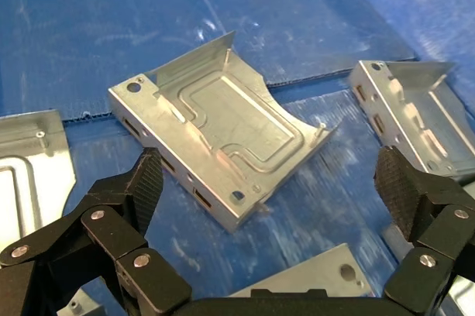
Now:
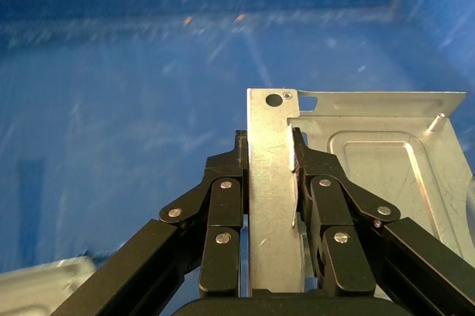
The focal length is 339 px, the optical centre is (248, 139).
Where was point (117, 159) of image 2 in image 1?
[70, 49]
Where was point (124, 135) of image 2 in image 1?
[74, 32]
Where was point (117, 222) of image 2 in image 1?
[78, 96]
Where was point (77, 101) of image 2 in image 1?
[22, 2]
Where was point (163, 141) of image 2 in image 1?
[113, 37]
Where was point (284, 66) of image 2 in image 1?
out of view
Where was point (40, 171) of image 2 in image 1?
out of view
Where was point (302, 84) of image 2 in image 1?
out of view
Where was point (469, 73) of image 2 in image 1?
out of view
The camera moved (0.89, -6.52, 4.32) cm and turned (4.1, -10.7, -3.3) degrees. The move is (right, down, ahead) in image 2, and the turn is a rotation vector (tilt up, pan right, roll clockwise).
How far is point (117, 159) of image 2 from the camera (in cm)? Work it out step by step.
Match in image 1: (70, 49)
Lens distortion: small
Without the rotation = (70, 49) rotated by (-4.1, 10.7, 3.3) degrees = (151, 73)
Disparity in y = 73 − 159 = -86 px
Pixels from centre = 73 − 139 = -66 px
Depth = (focal length × move down − pixels from centre × move ahead) / disparity = (339 × (-6.52) − (-66) × 4.32) / (-86) = (-2210.28 − (-285.12)) / (-86) = -1925.16 / (-86) = 22.4 cm
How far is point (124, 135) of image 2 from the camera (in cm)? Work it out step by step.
Match in image 1: (74, 32)
Lens distortion: small
Without the rotation = (74, 32) rotated by (-4.1, 10.7, 3.3) degrees = (155, 57)
Disparity in y = 57 − 135 = -78 px
Pixels from centre = 57 − 139 = -82 px
Depth = (focal length × move down − pixels from centre × move ahead) / disparity = (339 × (-6.52) − (-82) × 4.32) / (-78) = (-2210.28 − (-354.24)) / (-78) = -1856.04 / (-78) = 23.8 cm
